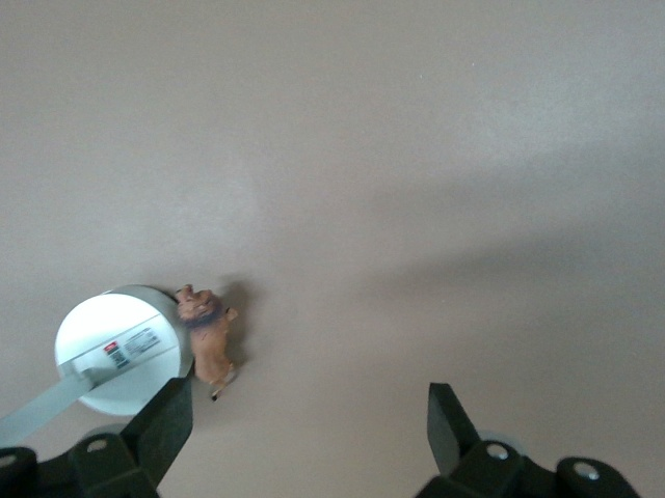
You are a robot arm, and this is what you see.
- Depth of pixel (77, 33) from the viewer in mm? No need to be exact.
- 366 mm
- Of the two, pixel (191, 300) and pixel (649, 348), which one is farther back?
- pixel (649, 348)
- What's the camera depth reading for pixel (400, 36) in mm? No need to be exact.
- 360 mm
- depth from camera for the white round lid near (122, 351)
In mm, please. No need to be exact.
- 379 mm
- What's the length of the vector from the white round lid near (122, 351) to the lion statue near (210, 336) in mm? No need to be exact.
- 104 mm
